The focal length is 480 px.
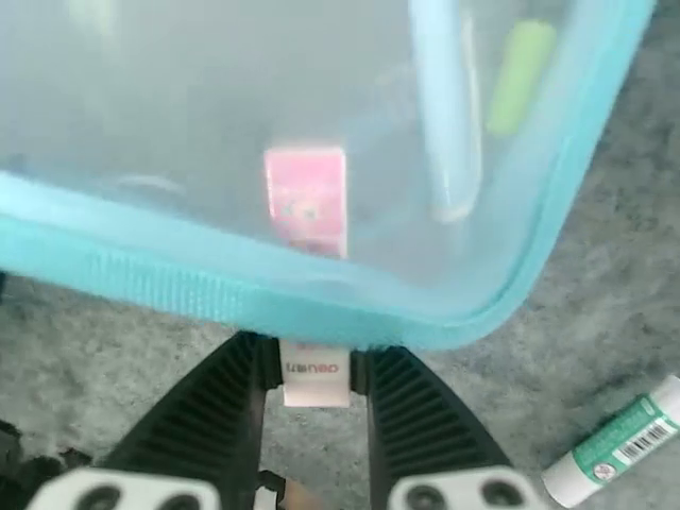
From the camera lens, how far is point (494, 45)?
16.0 centimetres

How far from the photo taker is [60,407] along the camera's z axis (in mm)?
236

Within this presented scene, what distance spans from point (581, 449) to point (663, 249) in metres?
0.110

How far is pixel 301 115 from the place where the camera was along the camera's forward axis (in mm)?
175

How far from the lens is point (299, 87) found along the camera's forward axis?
6.75 inches

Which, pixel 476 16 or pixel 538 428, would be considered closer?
pixel 476 16

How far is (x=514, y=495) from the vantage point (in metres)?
0.076

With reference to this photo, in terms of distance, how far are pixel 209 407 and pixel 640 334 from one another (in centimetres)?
18.8

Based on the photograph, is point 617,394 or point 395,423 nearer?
point 395,423

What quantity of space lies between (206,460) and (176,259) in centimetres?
4.3

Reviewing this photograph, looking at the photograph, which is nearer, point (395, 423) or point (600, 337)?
point (395, 423)

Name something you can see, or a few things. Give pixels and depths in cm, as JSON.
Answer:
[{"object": "small white-and-pink block", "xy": [315, 385], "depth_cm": 12.2}]

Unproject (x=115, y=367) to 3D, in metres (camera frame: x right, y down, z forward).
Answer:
(-0.108, 0.052, 0.222)

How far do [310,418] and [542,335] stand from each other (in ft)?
0.375

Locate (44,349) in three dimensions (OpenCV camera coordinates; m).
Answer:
(-0.139, 0.043, 0.219)

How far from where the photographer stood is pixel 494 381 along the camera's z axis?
22.0cm

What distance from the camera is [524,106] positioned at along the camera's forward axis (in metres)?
0.165

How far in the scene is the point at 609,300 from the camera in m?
0.198
